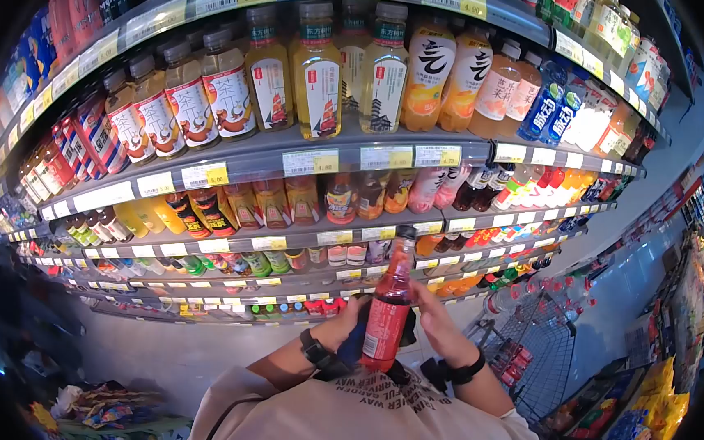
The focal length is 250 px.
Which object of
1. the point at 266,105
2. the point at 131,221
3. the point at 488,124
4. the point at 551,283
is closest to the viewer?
the point at 266,105

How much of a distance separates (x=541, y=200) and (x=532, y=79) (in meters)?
0.498

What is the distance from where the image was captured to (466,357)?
317 mm

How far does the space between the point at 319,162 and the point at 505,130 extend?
0.361m

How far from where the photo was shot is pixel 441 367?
1.236 feet

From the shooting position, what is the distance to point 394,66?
0.282 meters

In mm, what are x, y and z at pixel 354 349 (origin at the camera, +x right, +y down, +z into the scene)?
(4, 204, 360)

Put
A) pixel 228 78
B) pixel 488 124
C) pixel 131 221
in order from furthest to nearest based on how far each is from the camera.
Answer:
pixel 131 221, pixel 488 124, pixel 228 78

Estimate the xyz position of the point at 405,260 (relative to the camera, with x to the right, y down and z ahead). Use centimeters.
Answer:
(7.7, 5.7, 35.1)

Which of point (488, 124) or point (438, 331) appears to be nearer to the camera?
point (438, 331)

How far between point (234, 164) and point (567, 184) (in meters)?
0.908

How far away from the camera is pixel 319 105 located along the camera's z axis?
313 millimetres

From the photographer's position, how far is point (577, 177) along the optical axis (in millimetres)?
559

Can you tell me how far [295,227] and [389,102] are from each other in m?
0.361

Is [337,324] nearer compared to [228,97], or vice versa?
[228,97]

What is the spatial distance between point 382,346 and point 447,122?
367mm

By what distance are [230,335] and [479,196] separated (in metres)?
1.511

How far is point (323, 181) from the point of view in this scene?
1.815ft

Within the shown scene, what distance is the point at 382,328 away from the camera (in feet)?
1.081

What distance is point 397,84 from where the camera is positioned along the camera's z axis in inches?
12.02

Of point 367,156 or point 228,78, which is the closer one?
point 228,78

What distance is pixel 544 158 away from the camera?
42.4 centimetres

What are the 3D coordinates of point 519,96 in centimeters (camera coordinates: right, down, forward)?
(29.6, -21.7, 33.2)
